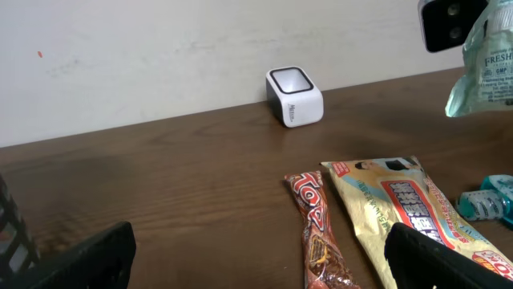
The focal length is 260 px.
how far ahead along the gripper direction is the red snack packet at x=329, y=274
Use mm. 88 mm along the approach axis.
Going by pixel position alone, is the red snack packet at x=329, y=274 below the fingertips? Yes.
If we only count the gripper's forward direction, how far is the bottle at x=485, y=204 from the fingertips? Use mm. Roughly 158 mm ahead of the tips.
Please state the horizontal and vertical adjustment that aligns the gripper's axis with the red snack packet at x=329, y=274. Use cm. It's 6.4 cm right and 13.6 cm down in the gripper's frame.
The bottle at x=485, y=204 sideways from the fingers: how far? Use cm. Probably 25.2 cm right.
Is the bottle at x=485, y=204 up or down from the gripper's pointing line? For pointing at the bottle at x=485, y=204, the required vertical shift in the gripper frame is down.
